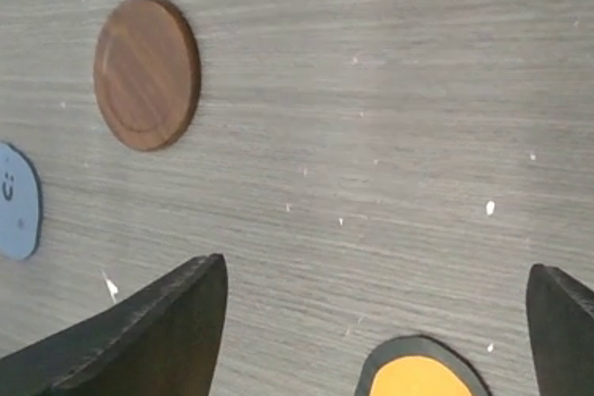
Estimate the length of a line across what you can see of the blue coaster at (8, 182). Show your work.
Physical size ≈ 8.4 cm
Edges: (11, 146), (11, 257)
Size in pixels = 257 - 146 = 111 px
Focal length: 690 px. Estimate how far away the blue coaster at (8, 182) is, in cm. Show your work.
Distance = focal length × physical size / size in pixels = 690 × 8.4 / 111 = 52.2 cm
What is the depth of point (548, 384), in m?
0.134
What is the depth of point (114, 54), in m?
0.413
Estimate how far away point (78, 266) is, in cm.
46.8
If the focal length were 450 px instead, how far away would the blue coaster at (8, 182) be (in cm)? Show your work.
Distance = focal length × physical size / size in pixels = 450 × 8.4 / 111 = 34.1 cm
